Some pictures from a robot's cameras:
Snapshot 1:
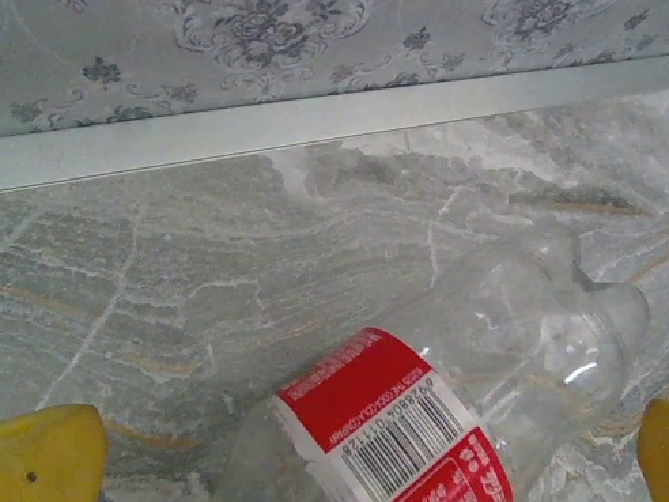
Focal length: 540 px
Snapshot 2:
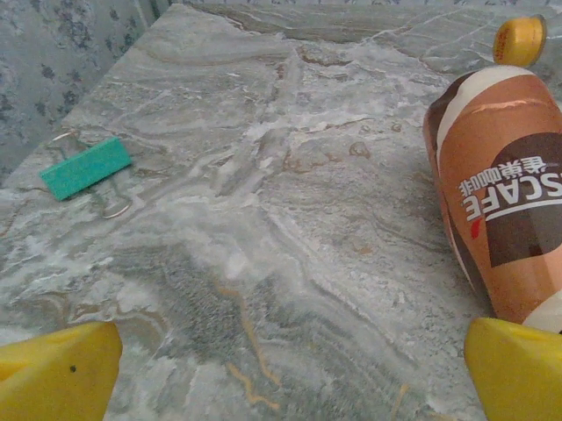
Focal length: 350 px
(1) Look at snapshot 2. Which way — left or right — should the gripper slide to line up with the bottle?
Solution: Right
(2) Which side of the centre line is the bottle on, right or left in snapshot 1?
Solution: Right
